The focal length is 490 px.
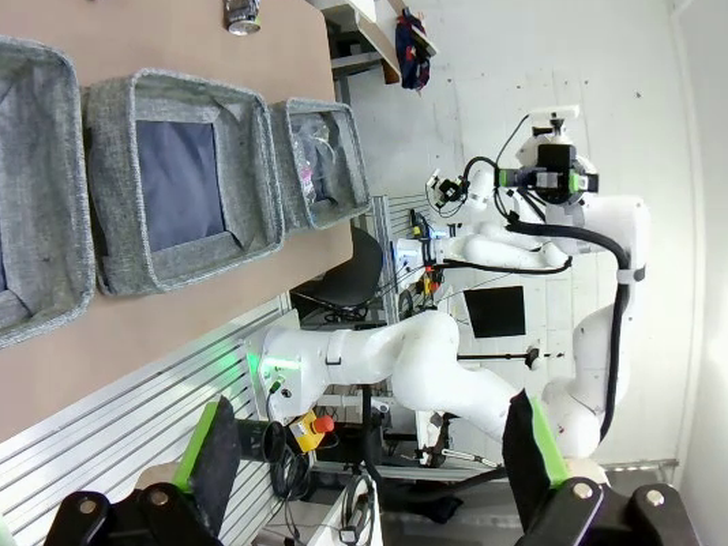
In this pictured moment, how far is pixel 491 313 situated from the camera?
2.92 m

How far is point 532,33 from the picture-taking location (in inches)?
121.87

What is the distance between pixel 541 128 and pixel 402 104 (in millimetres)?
3015

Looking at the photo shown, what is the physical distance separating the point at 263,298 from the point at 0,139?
1.619ft

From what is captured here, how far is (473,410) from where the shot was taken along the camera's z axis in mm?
870

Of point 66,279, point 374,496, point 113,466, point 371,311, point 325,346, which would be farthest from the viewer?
point 371,311

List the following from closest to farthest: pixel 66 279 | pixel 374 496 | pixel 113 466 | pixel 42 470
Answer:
pixel 66 279 → pixel 42 470 → pixel 113 466 → pixel 374 496

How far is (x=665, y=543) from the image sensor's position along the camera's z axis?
0.07 m

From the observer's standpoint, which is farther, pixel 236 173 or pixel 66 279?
pixel 236 173

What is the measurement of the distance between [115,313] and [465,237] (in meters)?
1.76

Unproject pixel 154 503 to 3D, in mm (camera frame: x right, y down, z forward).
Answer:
(-45, 50, 93)

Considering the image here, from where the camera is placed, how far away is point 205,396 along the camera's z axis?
83.3cm

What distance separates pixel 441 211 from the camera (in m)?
2.07

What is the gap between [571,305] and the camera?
11.249 feet

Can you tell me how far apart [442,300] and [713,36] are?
2354mm

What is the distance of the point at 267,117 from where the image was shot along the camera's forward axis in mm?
664

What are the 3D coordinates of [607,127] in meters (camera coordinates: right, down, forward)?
(1.712, -1.023, 3.086)

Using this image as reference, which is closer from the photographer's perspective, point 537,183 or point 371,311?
point 537,183

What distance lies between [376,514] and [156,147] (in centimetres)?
114.4

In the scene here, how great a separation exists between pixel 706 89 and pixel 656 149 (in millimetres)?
614

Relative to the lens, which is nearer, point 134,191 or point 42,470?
point 134,191

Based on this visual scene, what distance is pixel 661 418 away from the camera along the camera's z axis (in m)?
3.39

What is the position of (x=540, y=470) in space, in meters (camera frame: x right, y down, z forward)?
(0.043, 0.047, 0.108)
